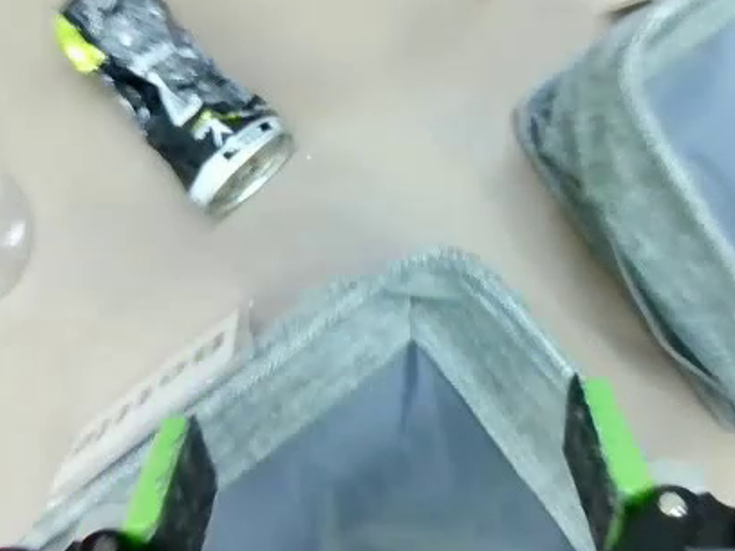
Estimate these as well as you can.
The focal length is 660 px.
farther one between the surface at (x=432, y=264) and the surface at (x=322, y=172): the surface at (x=322, y=172)
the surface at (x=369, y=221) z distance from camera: 32.3 cm
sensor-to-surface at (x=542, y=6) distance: 32.3 cm
